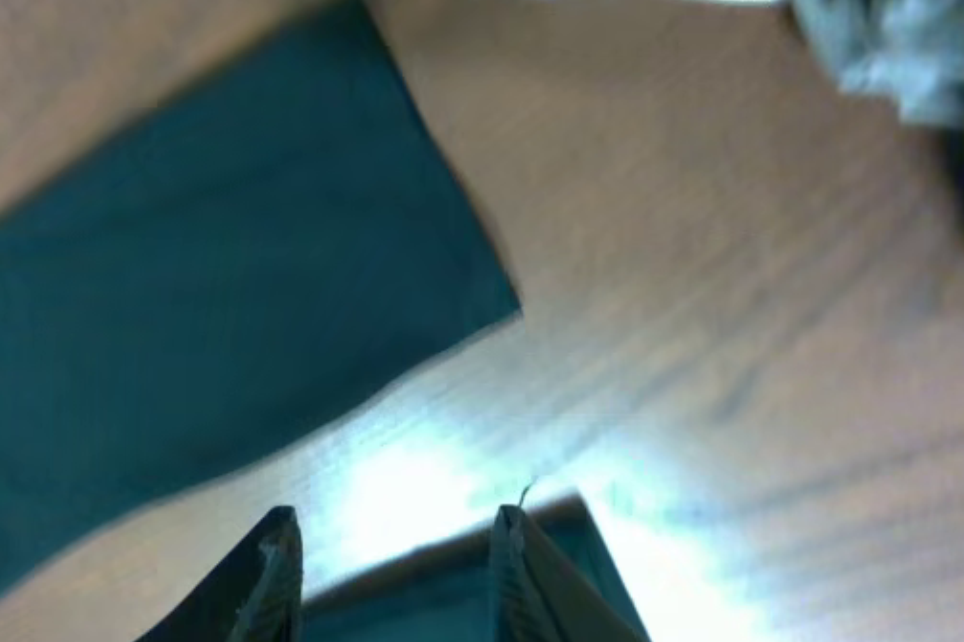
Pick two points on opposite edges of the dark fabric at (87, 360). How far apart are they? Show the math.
Real size: about 12.7 cm
Endpoints: (7, 215), (162, 493)
Size in pixels = sqrt((162 - 7)^2 + (493 - 215)^2) = 318 px
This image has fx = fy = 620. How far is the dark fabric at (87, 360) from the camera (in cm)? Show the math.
Depth = focal length * real size / size in pixels = 620 * 12.7 / 318 = 24.8 cm
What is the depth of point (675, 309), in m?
0.22
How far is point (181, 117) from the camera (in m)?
0.23
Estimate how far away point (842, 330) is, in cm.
21.5
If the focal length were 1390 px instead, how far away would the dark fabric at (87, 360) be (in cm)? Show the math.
Depth = focal length * real size / size in pixels = 1390 * 12.7 / 318 = 55.5 cm
